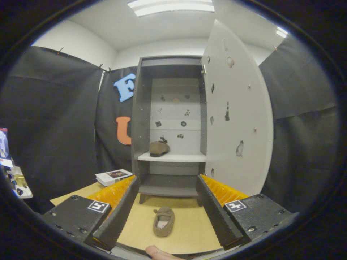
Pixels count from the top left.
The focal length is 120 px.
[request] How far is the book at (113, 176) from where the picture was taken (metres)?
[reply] It's about 0.681 metres away.
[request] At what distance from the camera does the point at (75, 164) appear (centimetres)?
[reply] I'd say 79.2 centimetres.
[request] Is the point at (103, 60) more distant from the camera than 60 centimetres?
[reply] Yes
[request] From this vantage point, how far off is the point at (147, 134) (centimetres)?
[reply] It's about 73.4 centimetres away.
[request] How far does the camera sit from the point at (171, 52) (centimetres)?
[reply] 156.5 centimetres or so.
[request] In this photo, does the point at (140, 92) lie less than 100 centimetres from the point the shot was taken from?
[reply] Yes
